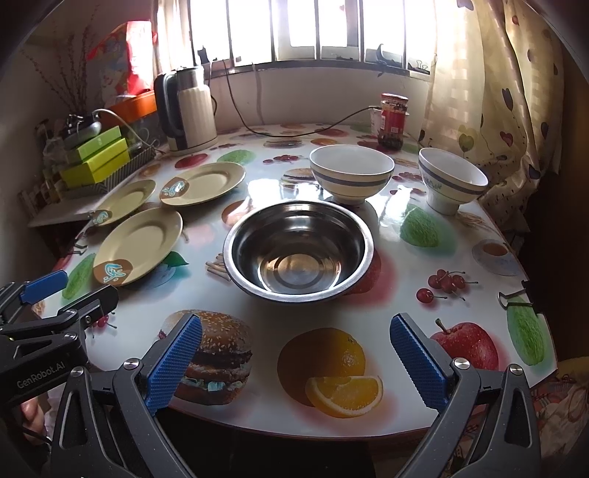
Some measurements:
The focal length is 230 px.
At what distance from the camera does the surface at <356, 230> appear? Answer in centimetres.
approximately 20.2 cm

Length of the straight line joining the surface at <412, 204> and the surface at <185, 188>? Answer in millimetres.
approximately 361 mm

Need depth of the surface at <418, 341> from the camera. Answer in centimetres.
approximately 7.9 cm

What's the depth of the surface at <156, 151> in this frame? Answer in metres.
approximately 0.596 m

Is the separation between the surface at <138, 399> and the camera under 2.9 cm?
nope

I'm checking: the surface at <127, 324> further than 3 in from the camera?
yep

